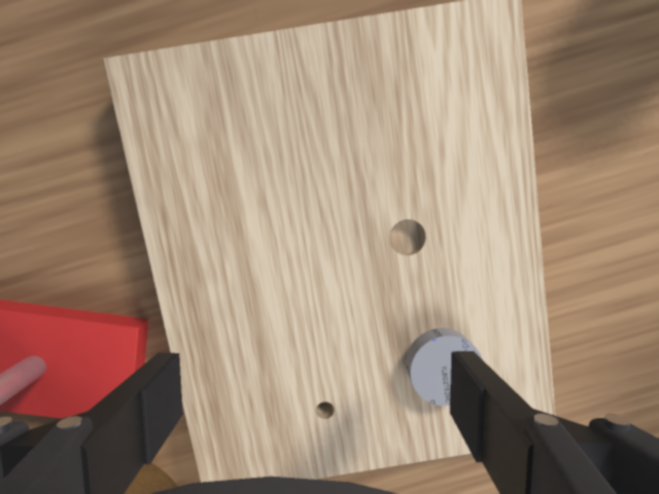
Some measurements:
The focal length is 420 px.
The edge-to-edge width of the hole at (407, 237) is 15mm.
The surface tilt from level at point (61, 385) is 0°.
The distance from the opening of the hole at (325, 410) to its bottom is 13mm.
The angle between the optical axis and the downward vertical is 9°.
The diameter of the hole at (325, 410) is 8mm.
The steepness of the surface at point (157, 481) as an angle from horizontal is 77°.
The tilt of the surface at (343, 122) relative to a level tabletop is 0°.
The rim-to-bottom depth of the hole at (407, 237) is 6mm.
